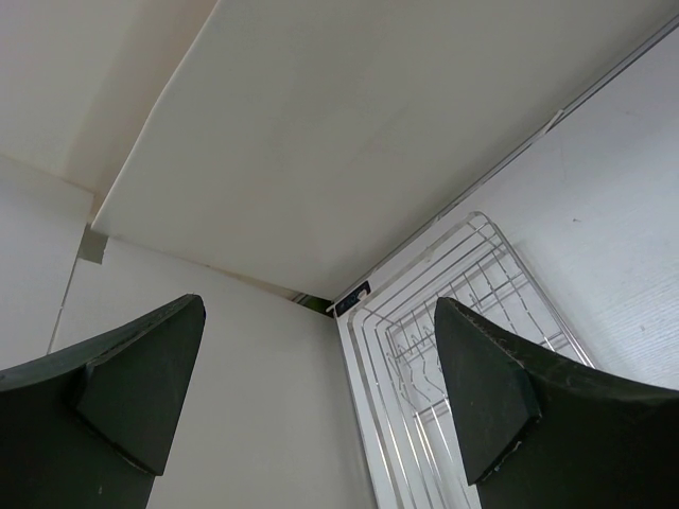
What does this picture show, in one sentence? Two dark gripper fingers reach in from the bottom of a tilted view of an empty white wire rack surrounded by plain white and pale panels.
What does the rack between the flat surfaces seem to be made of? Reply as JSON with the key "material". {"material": "coated metal wire"}
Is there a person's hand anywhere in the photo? No, no hand can be seen.
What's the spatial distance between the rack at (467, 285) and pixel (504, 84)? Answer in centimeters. approximately 32.6 cm
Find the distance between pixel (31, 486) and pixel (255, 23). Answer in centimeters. approximately 53.3 cm
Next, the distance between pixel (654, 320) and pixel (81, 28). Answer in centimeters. approximately 79.8 cm
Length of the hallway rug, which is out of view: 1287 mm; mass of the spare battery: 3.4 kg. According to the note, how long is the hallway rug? 1287 mm
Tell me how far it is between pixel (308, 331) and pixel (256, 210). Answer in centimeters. approximately 32.4 cm
